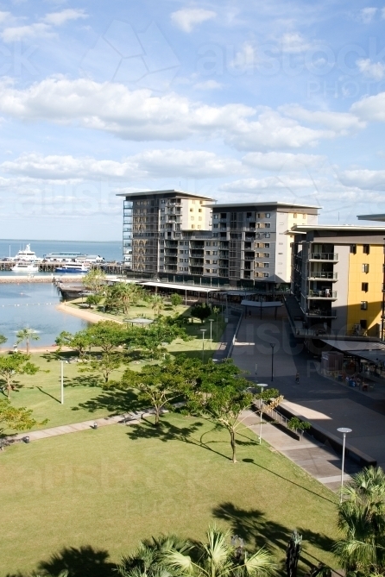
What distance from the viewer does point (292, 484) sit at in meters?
22.2

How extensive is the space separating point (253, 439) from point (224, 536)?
597 inches

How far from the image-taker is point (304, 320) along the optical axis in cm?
5182

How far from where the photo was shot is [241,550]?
14414mm

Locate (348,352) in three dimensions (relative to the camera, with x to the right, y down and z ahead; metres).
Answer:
(11.66, 4.78, 41.13)

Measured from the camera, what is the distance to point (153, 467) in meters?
23.9

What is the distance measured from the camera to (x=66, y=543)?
17684mm

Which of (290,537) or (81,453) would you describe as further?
(81,453)

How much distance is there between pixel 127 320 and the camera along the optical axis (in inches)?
2700

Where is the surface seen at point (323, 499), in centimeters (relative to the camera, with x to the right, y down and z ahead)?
(490, 790, 2084)

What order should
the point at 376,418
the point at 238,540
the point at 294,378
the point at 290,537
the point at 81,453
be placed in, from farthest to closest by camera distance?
the point at 294,378
the point at 376,418
the point at 81,453
the point at 290,537
the point at 238,540

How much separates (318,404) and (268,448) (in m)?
7.90

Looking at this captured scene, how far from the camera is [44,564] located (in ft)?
54.4

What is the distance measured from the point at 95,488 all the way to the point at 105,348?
22.7 meters

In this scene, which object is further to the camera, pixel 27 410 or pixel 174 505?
pixel 27 410

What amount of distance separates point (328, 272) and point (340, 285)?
1.51m

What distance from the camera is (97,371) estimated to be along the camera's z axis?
42714 mm

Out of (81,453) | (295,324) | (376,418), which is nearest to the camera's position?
(81,453)

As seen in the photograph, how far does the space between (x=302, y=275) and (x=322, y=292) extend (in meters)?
5.36

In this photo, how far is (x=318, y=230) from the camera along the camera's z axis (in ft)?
161

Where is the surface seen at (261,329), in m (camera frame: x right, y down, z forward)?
(7.87, 4.73, 63.18)

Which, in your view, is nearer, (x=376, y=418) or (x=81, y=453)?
(x=81, y=453)

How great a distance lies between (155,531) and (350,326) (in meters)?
34.1
